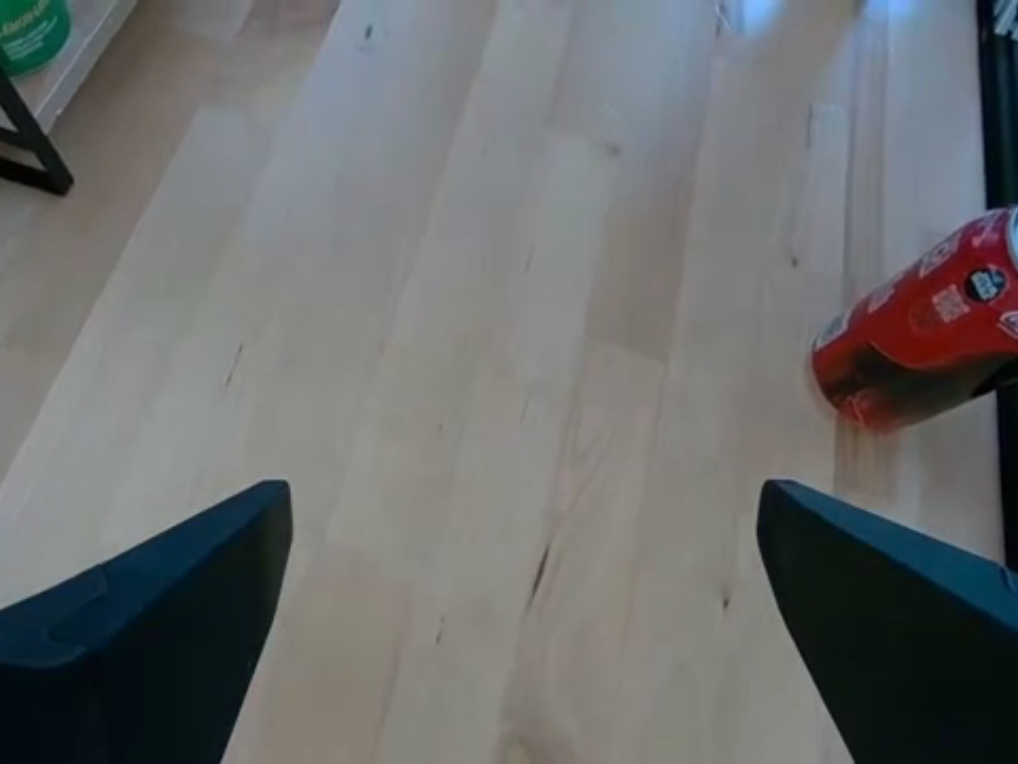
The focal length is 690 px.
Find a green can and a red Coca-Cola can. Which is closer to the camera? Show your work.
Green can: at (26, 49), depth ≈ 29.9 cm
Red Coca-Cola can: at (1006, 300), depth ≈ 25.6 cm
Comparison: 25.6 < 29.9
Closer to the camera: red Coca-Cola can
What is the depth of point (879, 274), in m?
0.40
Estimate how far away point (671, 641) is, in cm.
30.7
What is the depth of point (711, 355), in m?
0.36
